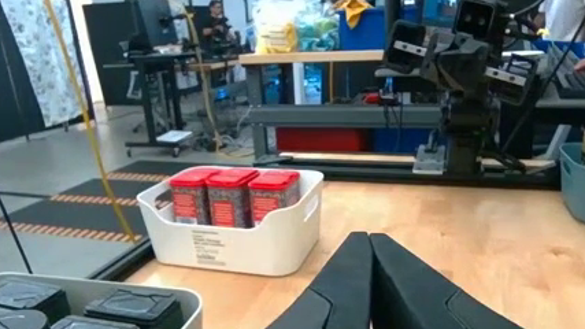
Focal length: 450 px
**Question:** If you measured straight from pixel 274,45 to pixel 148,18 with a ruler, what would you get?
[A] 9.67 m [B] 20.26 m [C] 2.20 m [D] 4.61 m
**Answer:** C

**Question:** If you measured straight from pixel 265,56 to pixel 48,309 with a ruler, what would you get?
[A] 4.55 m [B] 2.33 m
**Answer:** B

**Question:** If you measured straight from pixel 123,15 to pixel 93,220 with a ruler, what would you get?
[A] 0.41 m [B] 0.79 m [C] 2.91 m [D] 1.52 m
**Answer:** C

**Question:** What's the z-distance of pixel 48,309 from the camera?
[A] 0.62 m [B] 0.30 m [C] 0.15 m [D] 0.07 m
**Answer:** B

**Question:** From where the camera sits, does pixel 43,188 lie nearer than pixel 123,15?
[A] Yes [B] No
**Answer:** A

**Question:** What's the camera's distance to pixel 148,18?
[A] 2.53 m [B] 4.29 m
**Answer:** B

**Question:** Find the depth of pixel 274,45.
[A] 8.08 m [B] 1.47 m [C] 2.60 m [D] 4.58 m
**Answer:** C

